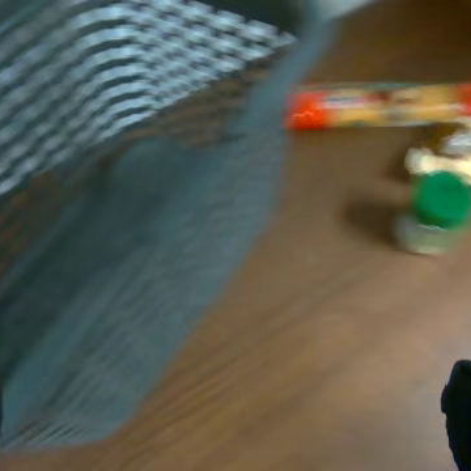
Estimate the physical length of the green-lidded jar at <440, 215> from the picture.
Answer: Looks like 9.6 centimetres.
